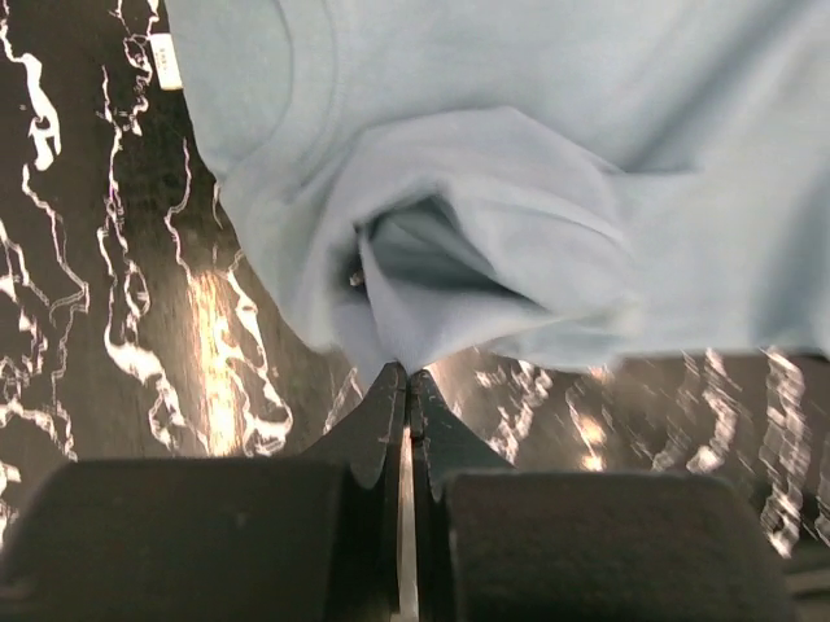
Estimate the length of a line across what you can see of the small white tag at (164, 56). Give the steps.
Physical size ≈ 2.6 cm
Opposite edges: (159, 34), (172, 89)
Apparent size = √((172 - 159)² + (89 - 34)²) = 57 px
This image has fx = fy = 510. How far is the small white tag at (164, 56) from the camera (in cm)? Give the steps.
Distance = focal length × physical size / apparent size = 510 × 2.6 / 57 = 23.3 cm
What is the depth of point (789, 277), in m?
0.325
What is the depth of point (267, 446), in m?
0.283
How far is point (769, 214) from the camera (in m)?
0.315
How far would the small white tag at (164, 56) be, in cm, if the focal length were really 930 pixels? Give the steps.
Distance = focal length × physical size / apparent size = 930 × 2.6 / 57 = 42.4 cm
